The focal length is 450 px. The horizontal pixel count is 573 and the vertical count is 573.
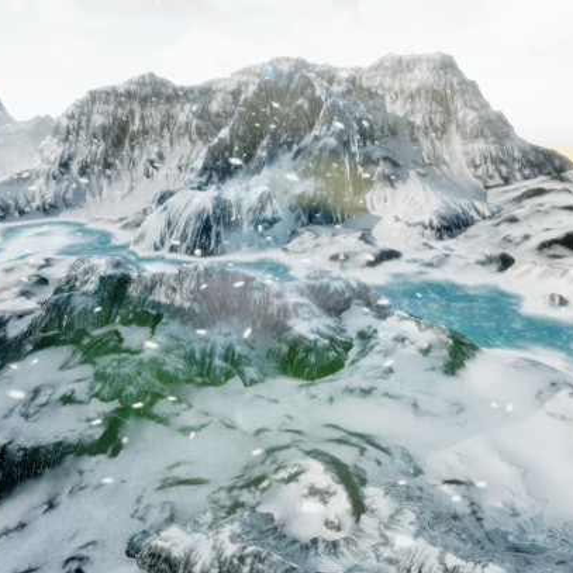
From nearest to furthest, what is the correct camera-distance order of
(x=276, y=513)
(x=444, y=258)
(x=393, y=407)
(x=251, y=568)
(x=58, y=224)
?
(x=251, y=568) < (x=276, y=513) < (x=393, y=407) < (x=444, y=258) < (x=58, y=224)

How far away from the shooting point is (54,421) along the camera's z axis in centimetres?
477

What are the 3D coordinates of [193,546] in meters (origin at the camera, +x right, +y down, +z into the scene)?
(-0.65, 1.82, 3.44)

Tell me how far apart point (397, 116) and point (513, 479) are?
1532cm

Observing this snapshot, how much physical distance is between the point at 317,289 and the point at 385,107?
1287cm

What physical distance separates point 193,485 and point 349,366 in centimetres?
253

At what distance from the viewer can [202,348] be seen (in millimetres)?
5940

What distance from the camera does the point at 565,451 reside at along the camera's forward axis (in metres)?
4.54

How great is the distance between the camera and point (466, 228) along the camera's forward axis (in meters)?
12.1

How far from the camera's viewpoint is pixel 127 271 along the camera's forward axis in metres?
7.09

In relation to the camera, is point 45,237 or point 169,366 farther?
point 45,237

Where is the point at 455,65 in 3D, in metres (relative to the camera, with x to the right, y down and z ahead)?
(6.81, -8.92, 17.06)

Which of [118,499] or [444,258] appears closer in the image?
[118,499]

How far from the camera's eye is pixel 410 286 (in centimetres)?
918

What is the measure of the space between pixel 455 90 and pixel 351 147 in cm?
533

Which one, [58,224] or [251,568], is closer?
[251,568]

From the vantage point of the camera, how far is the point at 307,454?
425cm

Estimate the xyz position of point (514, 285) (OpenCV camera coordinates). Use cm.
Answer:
(444, -6, 868)

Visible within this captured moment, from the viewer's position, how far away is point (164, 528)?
3664 millimetres

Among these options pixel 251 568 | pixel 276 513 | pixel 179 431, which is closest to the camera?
pixel 251 568

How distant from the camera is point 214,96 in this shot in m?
19.6

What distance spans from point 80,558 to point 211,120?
17.7 m

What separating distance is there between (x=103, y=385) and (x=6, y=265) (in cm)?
752
